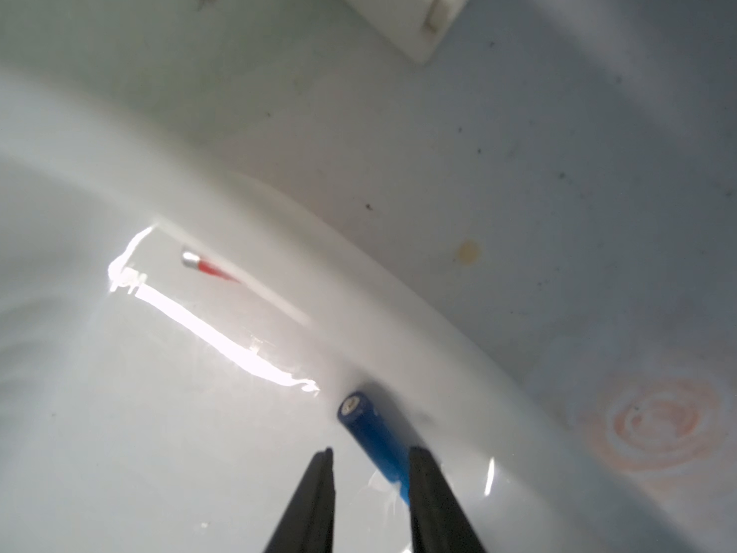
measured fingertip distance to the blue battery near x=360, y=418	1.1 centimetres
